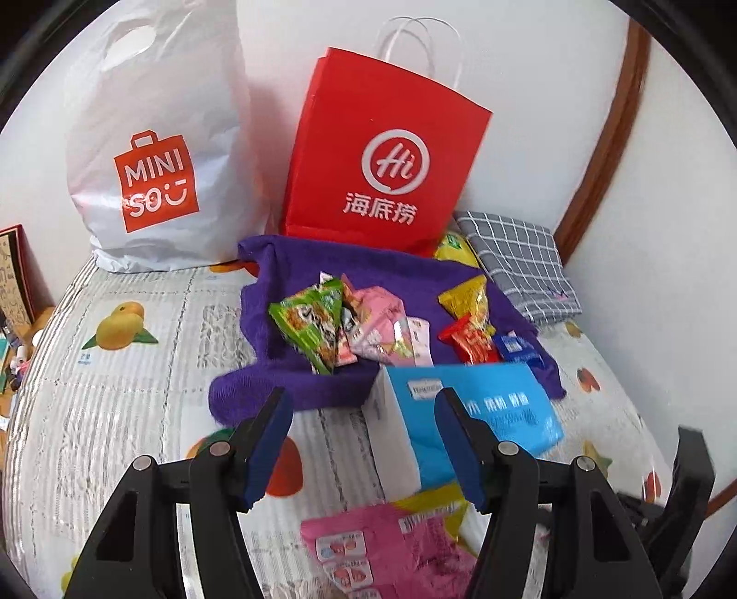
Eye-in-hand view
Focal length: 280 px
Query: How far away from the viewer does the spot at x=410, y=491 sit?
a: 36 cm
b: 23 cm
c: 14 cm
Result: c
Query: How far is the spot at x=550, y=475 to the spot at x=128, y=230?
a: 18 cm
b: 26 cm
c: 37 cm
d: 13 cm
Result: c
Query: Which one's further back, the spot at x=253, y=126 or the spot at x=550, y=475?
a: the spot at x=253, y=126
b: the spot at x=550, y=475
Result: a
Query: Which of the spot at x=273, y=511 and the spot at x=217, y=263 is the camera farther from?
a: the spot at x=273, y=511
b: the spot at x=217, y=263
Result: b
